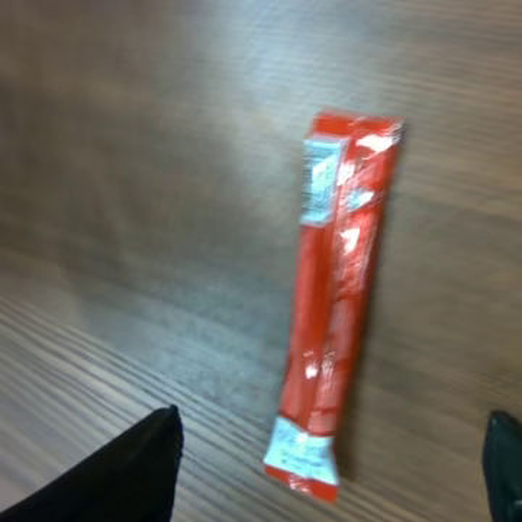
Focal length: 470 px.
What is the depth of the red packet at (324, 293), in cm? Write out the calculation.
Real size ≈ 15.6 cm
Endpoints: (291, 488), (356, 115)
Size in pixels = √((356 − 291)² + (488 − 115)²) = 379 px
Depth = focal length × real size ÷ size in pixels = 470 × 15.6 ÷ 379 = 19.3 cm
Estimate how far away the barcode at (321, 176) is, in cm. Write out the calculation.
Real size ≈ 3.2 cm
Endpoints: (319, 225), (324, 141)
Size in pixels = √((324 − 319)² + (225 − 141)²) = 84 px
Depth = focal length × real size ÷ size in pixels = 470 × 3.2 ÷ 84 = 17.9 cm
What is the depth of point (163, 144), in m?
0.215
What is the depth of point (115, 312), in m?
0.240
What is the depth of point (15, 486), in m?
0.294
